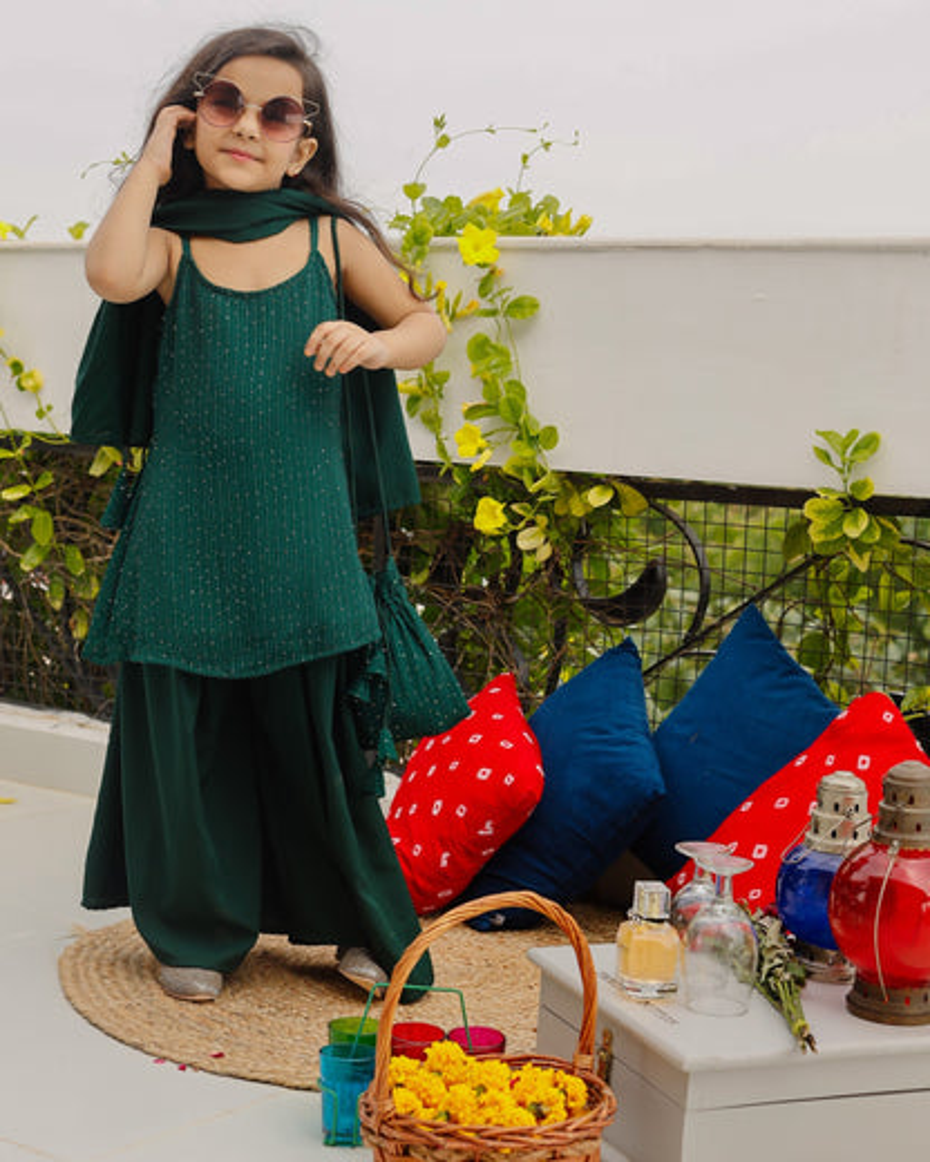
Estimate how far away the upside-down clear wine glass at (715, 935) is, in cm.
190.1
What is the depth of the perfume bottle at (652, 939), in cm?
196.6
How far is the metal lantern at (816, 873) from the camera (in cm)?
203.7
